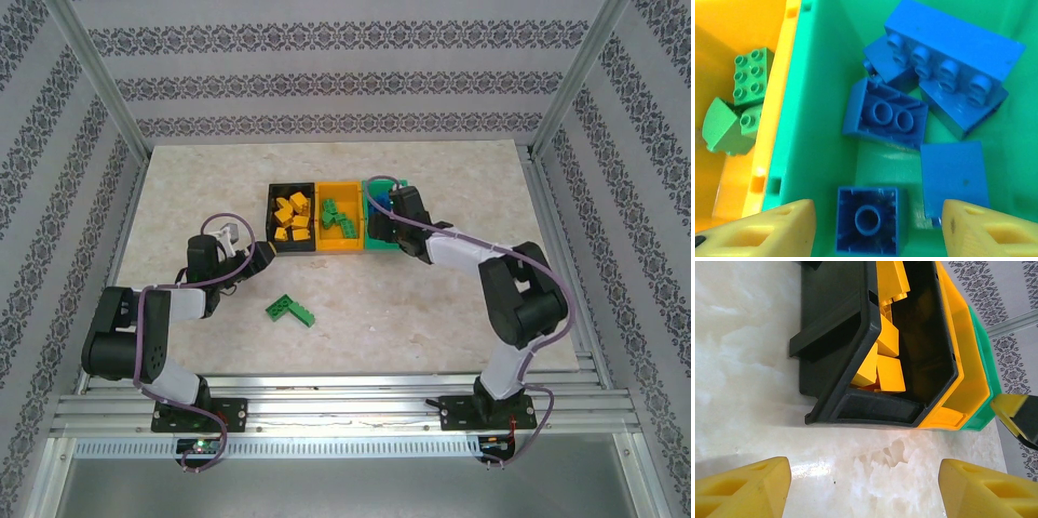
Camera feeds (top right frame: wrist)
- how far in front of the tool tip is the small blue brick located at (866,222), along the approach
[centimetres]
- 1.9 cm
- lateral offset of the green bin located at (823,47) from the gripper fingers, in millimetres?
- left 28 mm
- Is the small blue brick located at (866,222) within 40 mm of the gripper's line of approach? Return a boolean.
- true
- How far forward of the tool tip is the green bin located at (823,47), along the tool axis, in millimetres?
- 58 mm
